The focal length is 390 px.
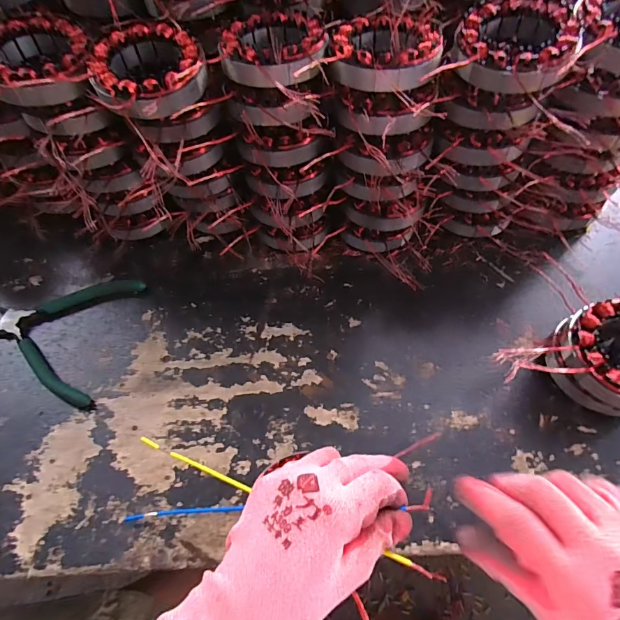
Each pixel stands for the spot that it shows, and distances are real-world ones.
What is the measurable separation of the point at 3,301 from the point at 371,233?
392 mm

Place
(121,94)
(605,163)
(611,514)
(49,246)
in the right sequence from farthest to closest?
(49,246), (605,163), (121,94), (611,514)

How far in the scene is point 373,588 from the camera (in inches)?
28.70

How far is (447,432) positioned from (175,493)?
225 mm

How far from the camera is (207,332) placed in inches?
15.16

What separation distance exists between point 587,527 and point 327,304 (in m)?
0.261

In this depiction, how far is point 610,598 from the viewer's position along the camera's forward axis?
17.9 centimetres

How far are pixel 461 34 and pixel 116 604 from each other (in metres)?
0.628

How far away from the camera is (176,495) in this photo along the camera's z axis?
0.306 metres

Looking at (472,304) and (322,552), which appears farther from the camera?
(472,304)

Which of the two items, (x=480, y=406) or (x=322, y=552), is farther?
(x=480, y=406)

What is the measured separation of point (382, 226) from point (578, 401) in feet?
0.757

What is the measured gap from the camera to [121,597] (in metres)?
0.432

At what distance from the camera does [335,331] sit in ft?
1.249

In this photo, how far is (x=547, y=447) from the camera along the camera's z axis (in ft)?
1.042

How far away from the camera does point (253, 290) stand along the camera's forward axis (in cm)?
41.2

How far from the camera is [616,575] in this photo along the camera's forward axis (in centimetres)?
18.2

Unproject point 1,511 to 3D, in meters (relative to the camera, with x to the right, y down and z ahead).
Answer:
(-0.239, 0.156, 0.302)

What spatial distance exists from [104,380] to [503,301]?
392mm

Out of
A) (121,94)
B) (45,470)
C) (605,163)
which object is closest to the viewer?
(121,94)

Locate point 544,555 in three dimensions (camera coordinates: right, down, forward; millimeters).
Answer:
(117, 122, 195)

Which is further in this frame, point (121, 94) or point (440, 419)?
point (440, 419)

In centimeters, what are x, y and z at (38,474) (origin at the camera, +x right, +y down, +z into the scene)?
(-21.9, 13.3, 31.6)
